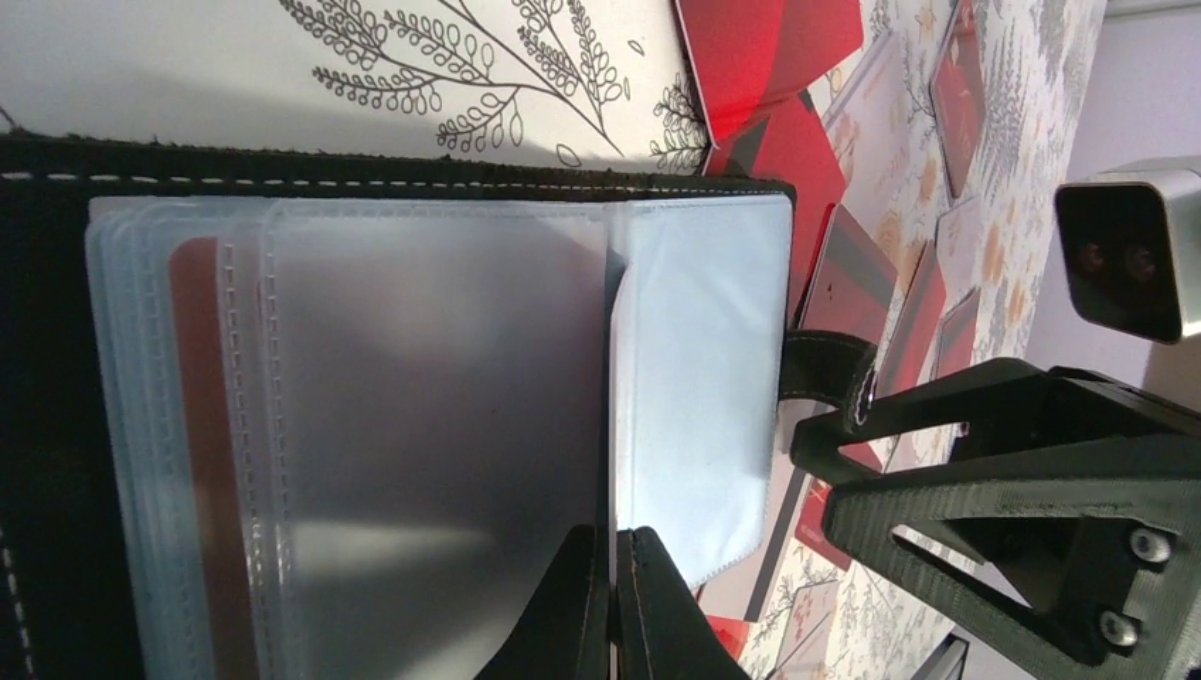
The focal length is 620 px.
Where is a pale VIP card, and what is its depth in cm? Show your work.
Position in the image: (864, 121)
Edges: (864, 56), (871, 229)
Size in the image = sqrt((871 - 864)**2 + (229 - 56)**2) = 173 px
Actual size ~ 5.9 cm
Depth = focal length * actual size / size in the image = 620 * 5.9 / 173 = 21.1 cm
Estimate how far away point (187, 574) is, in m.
0.07
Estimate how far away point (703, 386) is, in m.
0.14
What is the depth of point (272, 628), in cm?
7.2
